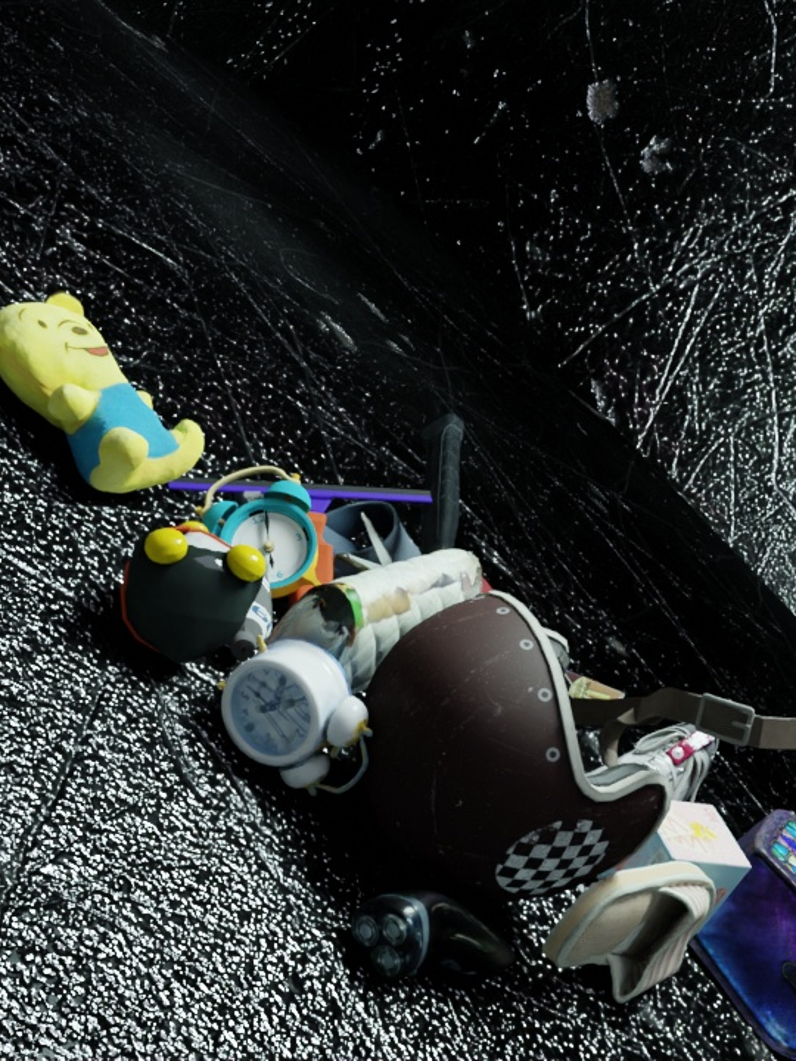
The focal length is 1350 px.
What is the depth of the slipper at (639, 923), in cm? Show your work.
Edges: (697, 865), (616, 1002)
Real span parallel to the image plane ≈ 12.8 cm
Span in pixels = √((697 − 616)² + (1002 − 865)²) = 159 px
Distance = focal length × real span / span in pixels = 1350 × 12.8 / 159 = 108.7 cm
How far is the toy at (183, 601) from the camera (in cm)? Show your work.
Edges: (215, 536), (157, 653)
Real span parallel to the image plane ≈ 9.7 cm
Span in pixels = √((215 − 157)² + (653 − 536)²) = 131 px
Distance = focal length × real span / span in pixels = 1350 × 9.7 / 131 = 100.0 cm
